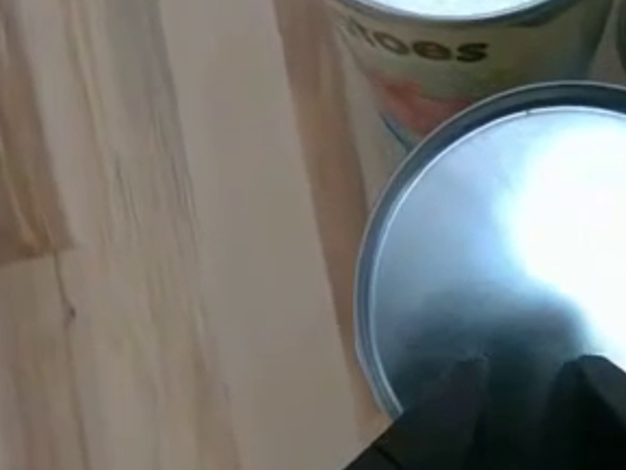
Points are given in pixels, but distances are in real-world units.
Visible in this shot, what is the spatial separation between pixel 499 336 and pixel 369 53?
0.064 m

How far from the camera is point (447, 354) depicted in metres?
0.113

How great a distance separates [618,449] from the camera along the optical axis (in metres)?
0.080

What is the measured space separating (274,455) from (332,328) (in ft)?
0.162

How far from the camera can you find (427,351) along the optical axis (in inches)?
4.47

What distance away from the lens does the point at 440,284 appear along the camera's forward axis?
11.6 centimetres

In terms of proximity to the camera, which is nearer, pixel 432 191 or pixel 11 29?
pixel 432 191

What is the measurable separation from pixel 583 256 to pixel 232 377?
17.5 cm

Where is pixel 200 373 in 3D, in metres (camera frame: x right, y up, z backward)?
(-0.038, -0.050, -0.265)

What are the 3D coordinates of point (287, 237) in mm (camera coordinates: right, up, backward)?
(-8, -1, -265)

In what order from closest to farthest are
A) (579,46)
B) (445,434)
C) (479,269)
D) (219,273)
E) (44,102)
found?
1. (445,434)
2. (479,269)
3. (579,46)
4. (219,273)
5. (44,102)

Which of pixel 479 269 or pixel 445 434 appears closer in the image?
pixel 445 434

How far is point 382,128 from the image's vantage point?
26.2 cm

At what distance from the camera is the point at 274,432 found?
256 millimetres

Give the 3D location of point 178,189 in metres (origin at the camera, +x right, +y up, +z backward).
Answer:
(-0.047, 0.016, -0.277)

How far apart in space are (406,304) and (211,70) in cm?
18.7

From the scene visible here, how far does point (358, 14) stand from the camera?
0.412 feet

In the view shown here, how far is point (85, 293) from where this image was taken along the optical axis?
28.0 centimetres

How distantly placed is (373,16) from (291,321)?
154mm

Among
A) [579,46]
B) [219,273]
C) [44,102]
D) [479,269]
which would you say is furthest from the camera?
[44,102]

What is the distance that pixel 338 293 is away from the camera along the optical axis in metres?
0.257

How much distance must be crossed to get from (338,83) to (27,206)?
12.4 cm

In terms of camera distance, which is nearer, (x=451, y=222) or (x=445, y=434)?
(x=445, y=434)
